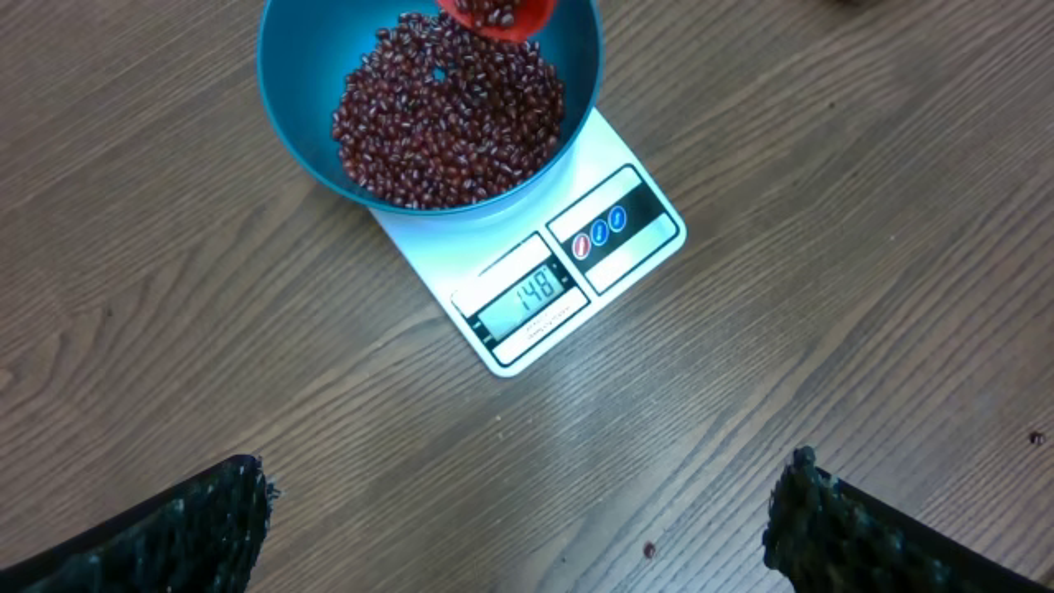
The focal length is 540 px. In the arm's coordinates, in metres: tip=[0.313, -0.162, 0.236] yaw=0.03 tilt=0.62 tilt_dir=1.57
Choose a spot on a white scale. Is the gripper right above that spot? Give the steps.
White scale: pixel (524, 264)
Going straight down, the gripper lands at: (519, 414)
Offset right in the image ≈ 0.002 m
Offset up in the image ≈ 0.092 m
Image right, in the arm's axes = (cos(yaw), sin(yaw)) = (cos(0.03), sin(0.03)) = (1.000, 0.030)
Image up, in the arm's axes = (-sin(yaw), cos(yaw)) = (-0.030, 1.000)
Move = offset right × image right + offset up × image up = 0.002 × (1.000, 0.030) + 0.092 × (-0.030, 1.000) = (-0.001, 0.092) m
New position = tip + move = (0.313, -0.162) + (-0.001, 0.092) = (0.312, -0.070) m
Length of the move = √((-0.001)² + 0.092²) = 0.092 m
Lined up (within 0.02 m)? 0.092 ≥ 0.02, so no
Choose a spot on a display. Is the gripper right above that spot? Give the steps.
Display: pixel (524, 298)
Going straight down, the gripper lands at: (519, 414)
Offset right in the image ≈ 0.002 m
Offset up in the image ≈ 0.071 m
Image right, in the arm's axes = (cos(yaw), sin(yaw)) = (cos(0.03), sin(0.03)) = (1.000, 0.030)
Image up, in the arm's axes = (-sin(yaw), cos(yaw)) = (-0.030, 1.000)
Move = offset right × image right + offset up × image up = 0.002 × (1.000, 0.030) + 0.071 × (-0.030, 1.000) = (0.000, 0.071) m
New position = tip + move = (0.313, -0.162) + (0.000, 0.071) = (0.313, -0.091) m
Length of the move = √(0.000² + 0.071²) = 0.071 m
Lined up (within 0.02 m)? 0.071 ≥ 0.02, so no
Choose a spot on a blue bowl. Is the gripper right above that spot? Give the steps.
Blue bowl: pixel (317, 32)
Going straight down, the gripper lands at: (519, 414)
Offset right in the image ≈ -0.114 m
Offset up in the image ≈ 0.208 m
Image right, in the arm's axes = (cos(yaw), sin(yaw)) = (cos(0.03), sin(0.03)) = (1.000, 0.030)
Image up, in the arm's axes = (-sin(yaw), cos(yaw)) = (-0.030, 1.000)
Move = offset right × image right + offset up × image up = -0.114 × (1.000, 0.030) + 0.208 × (-0.030, 1.000) = (-0.120, 0.205) m
New position = tip + move = (0.313, -0.162) + (-0.120, 0.205) = (0.193, 0.043) m
Length of the move = √((-0.120)² + 0.205²) = 0.238 m
Lined up (within 0.02 m)? 0.238 ≥ 0.02, so no
